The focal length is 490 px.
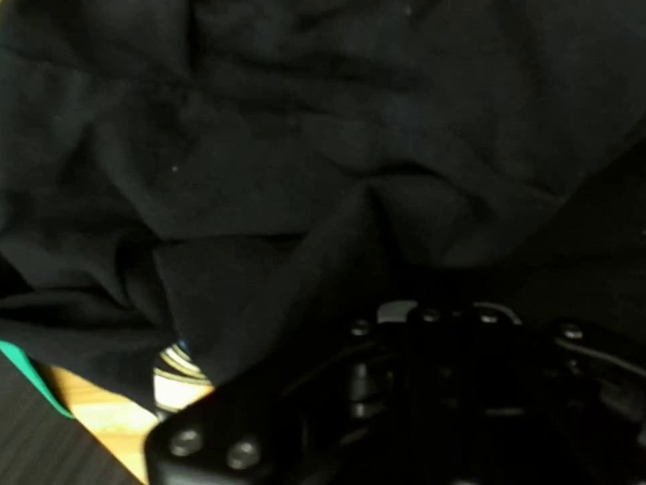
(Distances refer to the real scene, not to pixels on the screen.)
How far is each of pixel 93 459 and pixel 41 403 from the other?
0.091m

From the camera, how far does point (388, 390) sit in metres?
0.123

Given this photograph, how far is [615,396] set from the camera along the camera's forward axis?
4.11 inches

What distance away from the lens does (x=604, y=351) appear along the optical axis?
0.110 meters

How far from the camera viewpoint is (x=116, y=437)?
32.9 centimetres

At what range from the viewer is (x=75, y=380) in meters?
0.297

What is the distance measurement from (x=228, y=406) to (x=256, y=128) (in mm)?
105

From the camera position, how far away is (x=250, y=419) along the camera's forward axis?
89 millimetres

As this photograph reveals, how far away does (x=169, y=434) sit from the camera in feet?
0.281

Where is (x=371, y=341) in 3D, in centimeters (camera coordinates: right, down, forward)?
(1.2, 2.3, 11.7)

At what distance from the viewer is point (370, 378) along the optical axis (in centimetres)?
12.0

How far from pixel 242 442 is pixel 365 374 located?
0.041 meters

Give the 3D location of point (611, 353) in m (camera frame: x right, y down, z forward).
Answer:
(0.065, 0.025, 0.109)

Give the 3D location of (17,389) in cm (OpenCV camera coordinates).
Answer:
(-33.5, 16.2, 55.8)

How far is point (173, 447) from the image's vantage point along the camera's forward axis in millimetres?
82
